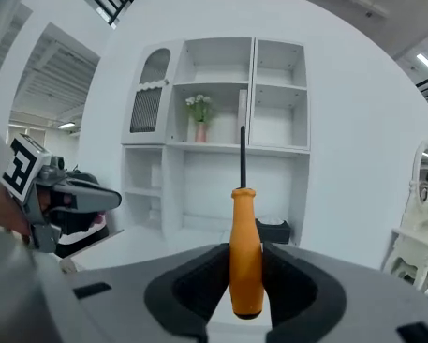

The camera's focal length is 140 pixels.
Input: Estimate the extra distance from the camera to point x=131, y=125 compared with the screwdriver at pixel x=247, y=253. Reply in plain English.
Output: by 0.650 m
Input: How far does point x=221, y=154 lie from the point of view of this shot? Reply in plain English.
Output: It's about 0.882 m away.
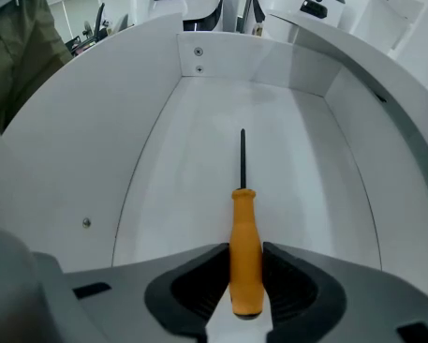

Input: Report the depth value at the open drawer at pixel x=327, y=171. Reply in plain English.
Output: 0.136 m.
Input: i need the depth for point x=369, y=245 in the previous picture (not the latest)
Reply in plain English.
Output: Roughly 0.597 m.
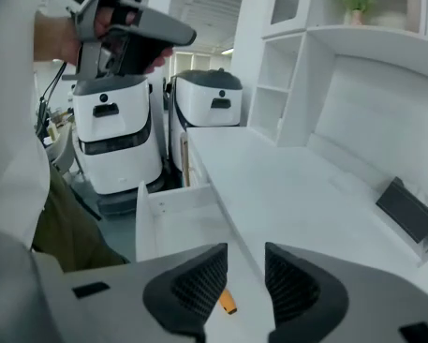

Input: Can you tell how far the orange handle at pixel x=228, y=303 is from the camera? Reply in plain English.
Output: About 0.228 m from the camera.
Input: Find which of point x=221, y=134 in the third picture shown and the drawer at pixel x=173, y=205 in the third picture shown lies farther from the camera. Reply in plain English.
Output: Point x=221, y=134 in the third picture shown is deeper.
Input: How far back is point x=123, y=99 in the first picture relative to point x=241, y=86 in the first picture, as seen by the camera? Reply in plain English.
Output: Depth difference is 0.433 m.
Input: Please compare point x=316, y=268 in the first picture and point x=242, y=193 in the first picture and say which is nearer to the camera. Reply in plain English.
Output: Point x=316, y=268 in the first picture is the nearer one.
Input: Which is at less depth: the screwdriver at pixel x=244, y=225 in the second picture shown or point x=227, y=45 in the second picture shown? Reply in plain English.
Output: Pretty sure it's the screwdriver at pixel x=244, y=225 in the second picture shown.
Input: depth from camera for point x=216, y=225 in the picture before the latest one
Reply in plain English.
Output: Estimated at 0.120 m.
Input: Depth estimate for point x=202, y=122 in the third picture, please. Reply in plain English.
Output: It's 1.052 m away.
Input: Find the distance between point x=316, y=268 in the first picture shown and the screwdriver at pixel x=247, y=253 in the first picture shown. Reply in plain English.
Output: Just about 0.053 m.
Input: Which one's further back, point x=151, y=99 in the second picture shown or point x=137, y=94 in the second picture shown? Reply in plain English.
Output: Farther: point x=151, y=99 in the second picture shown
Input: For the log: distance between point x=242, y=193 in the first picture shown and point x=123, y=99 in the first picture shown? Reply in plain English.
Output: Best guess: 1.379 m.
